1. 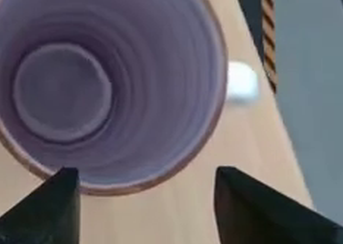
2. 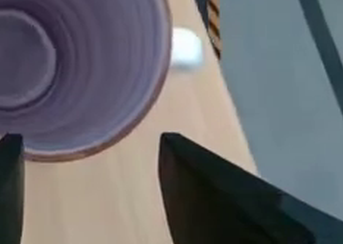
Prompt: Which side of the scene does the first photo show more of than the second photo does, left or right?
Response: left

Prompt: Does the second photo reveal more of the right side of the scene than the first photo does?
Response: yes

